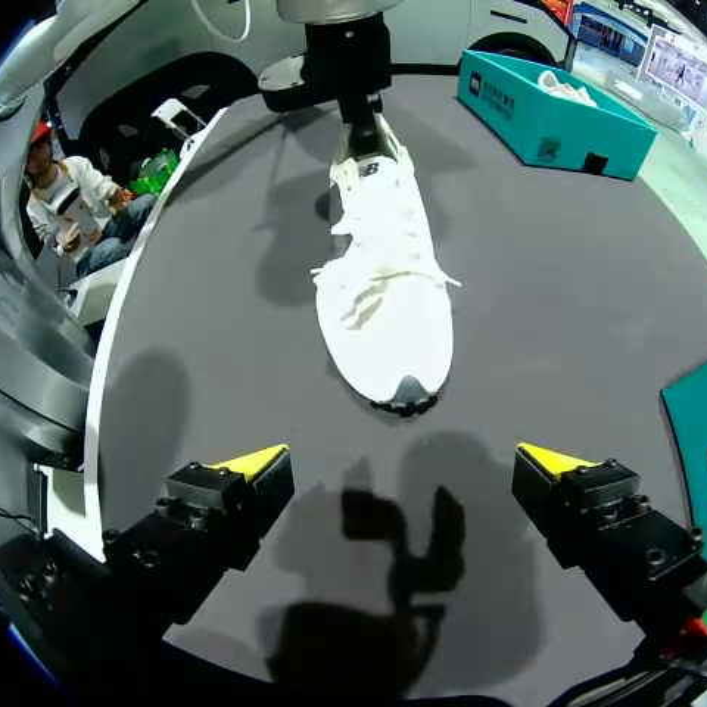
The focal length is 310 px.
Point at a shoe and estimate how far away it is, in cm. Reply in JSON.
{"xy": [385, 308], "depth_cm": 21.1}
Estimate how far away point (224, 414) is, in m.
0.24
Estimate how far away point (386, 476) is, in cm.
21.8
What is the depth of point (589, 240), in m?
0.35
